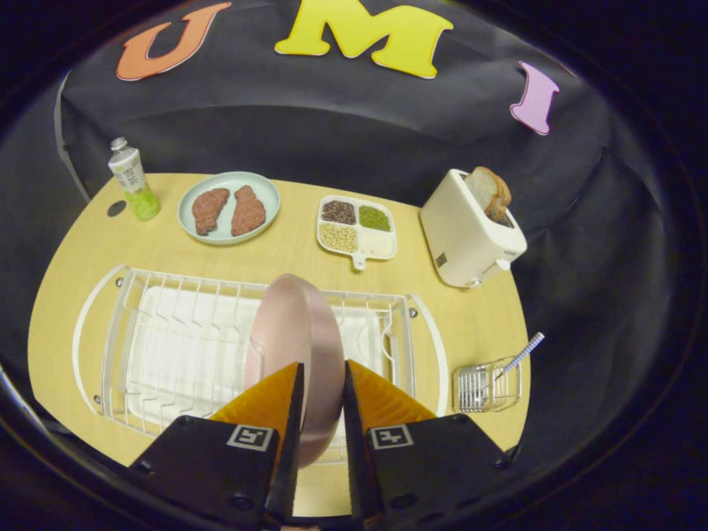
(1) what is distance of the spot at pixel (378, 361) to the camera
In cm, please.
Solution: 33.8 cm
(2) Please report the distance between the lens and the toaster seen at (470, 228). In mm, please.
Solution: 360 mm
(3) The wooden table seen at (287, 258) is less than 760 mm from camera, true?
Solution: yes
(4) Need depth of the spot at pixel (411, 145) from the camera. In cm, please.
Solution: 49.8 cm
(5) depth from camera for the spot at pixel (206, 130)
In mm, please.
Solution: 390 mm
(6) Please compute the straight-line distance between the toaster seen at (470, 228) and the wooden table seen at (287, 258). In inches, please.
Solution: 12.6 in
